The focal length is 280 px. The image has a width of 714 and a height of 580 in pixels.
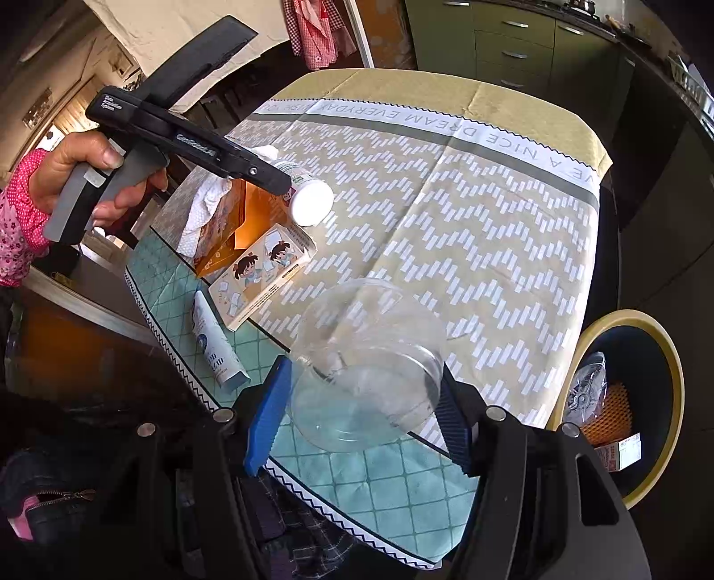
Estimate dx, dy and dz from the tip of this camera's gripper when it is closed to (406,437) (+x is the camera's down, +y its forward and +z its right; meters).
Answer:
(0.064, 0.042, 0.036)

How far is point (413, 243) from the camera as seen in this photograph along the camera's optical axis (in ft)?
0.753

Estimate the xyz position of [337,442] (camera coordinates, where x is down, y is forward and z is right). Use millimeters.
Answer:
(67, 112, -7)

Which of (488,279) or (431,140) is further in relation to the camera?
(431,140)

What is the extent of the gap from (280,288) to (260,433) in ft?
0.606

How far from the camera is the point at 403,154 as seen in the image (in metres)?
0.277

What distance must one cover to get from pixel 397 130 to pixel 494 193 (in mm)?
153

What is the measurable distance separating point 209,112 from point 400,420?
9.994 feet

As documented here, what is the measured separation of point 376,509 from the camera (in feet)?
0.503

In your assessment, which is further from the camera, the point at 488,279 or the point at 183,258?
the point at 183,258

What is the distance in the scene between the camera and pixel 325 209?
10.03 inches

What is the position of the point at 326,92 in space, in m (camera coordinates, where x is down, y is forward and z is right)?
(-0.365, 0.396, -0.048)

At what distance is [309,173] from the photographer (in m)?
0.243

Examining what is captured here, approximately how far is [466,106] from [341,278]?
12.05 inches

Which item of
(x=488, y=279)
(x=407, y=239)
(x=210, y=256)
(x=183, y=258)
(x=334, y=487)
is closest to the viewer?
(x=334, y=487)

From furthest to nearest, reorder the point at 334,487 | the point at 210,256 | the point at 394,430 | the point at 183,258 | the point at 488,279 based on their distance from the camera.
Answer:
the point at 183,258
the point at 210,256
the point at 488,279
the point at 334,487
the point at 394,430

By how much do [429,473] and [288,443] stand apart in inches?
4.32

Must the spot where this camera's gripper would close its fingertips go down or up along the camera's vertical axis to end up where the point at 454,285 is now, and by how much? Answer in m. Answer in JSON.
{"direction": "up", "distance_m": 0.044}

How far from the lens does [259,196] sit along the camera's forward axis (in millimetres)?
277

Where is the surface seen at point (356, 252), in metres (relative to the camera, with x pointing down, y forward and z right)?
(-0.037, 0.241, 0.003)

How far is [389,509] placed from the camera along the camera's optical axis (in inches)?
5.96

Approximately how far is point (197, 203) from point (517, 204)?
341mm

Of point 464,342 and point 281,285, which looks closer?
point 464,342

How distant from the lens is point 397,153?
0.918 ft

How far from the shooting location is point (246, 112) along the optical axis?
74.69 inches

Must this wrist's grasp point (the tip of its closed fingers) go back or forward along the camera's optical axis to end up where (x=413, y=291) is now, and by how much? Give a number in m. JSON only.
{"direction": "forward", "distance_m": 0.084}

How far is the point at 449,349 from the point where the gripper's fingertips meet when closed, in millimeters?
90
